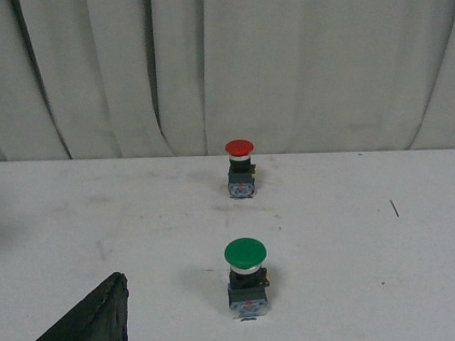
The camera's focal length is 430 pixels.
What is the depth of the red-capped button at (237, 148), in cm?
56.8
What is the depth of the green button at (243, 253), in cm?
39.9
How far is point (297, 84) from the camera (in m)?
0.630
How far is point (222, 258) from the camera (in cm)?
49.8
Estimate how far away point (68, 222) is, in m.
0.571
